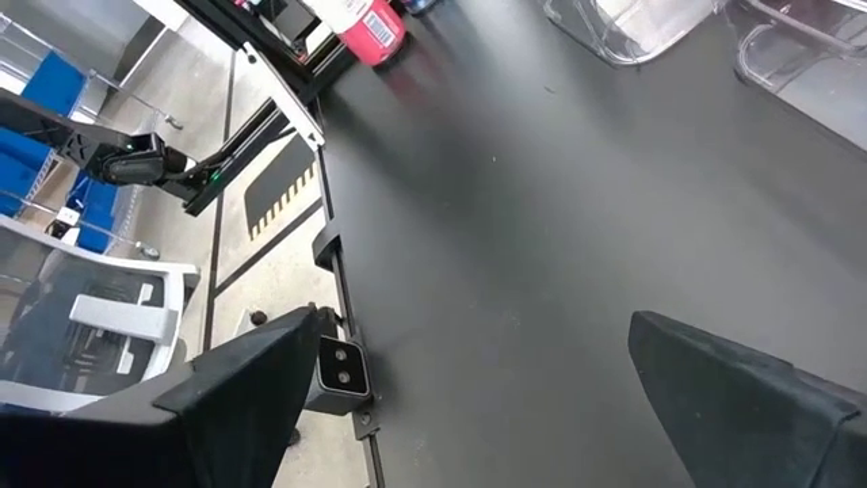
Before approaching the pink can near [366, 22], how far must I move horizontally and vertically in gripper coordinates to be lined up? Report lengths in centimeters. 8.3 left, 11.6 up
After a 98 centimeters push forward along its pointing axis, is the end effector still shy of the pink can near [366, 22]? No.
